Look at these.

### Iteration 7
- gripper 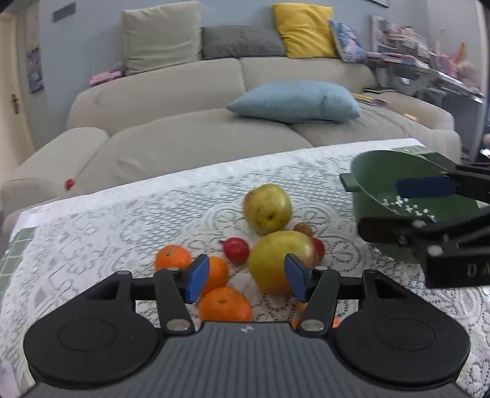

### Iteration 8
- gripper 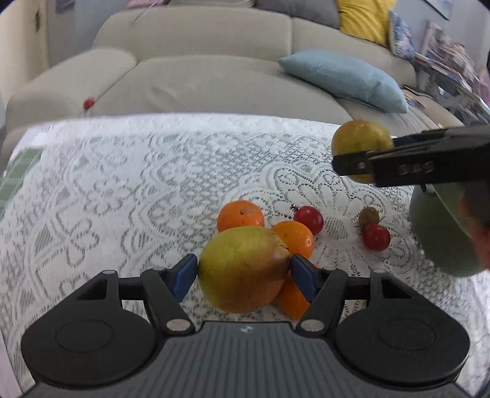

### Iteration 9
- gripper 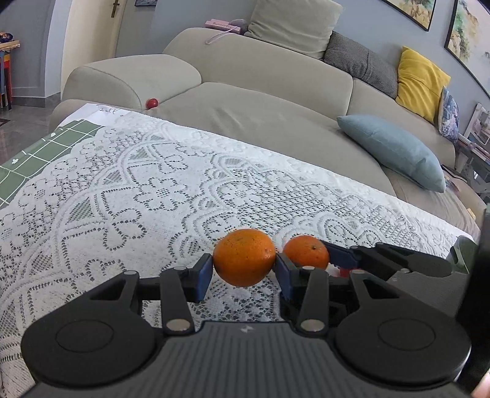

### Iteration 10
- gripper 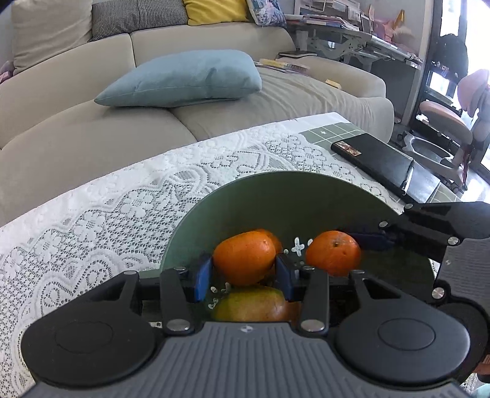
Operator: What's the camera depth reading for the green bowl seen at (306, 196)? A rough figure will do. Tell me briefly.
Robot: Close to 21 cm.
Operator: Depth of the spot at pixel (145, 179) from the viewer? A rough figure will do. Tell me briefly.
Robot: 33 cm.
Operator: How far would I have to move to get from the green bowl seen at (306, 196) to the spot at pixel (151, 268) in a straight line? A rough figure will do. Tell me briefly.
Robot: About 17 cm, straight-line.
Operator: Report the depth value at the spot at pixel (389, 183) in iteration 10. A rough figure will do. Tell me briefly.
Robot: About 33 cm from the camera.
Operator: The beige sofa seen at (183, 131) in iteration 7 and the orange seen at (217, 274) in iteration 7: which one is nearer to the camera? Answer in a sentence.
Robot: The orange is nearer the lens.
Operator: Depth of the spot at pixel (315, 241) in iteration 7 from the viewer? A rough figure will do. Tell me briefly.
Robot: Depth: 25 cm.
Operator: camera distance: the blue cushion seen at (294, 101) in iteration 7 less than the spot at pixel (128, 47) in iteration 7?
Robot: yes
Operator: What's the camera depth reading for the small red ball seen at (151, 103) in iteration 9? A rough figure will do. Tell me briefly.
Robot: Somewhere near 54 cm.
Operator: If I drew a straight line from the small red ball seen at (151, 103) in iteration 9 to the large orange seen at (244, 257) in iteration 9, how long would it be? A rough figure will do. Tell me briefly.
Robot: Around 57 cm, point to point.
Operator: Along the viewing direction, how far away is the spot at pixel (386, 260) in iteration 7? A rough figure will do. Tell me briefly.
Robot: Looks like 24 cm.
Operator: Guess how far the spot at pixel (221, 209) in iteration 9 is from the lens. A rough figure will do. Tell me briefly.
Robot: 27 cm or so.
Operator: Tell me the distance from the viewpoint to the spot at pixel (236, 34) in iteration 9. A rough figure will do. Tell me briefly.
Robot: 94 cm, roughly.
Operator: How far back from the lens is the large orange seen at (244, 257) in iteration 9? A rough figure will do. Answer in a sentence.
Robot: It's roughly 14 cm from the lens.
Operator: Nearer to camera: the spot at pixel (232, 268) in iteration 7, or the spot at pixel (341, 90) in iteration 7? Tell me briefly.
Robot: Should be the spot at pixel (232, 268) in iteration 7.
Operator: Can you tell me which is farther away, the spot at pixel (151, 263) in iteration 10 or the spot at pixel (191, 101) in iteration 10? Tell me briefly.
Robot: Farther: the spot at pixel (191, 101) in iteration 10
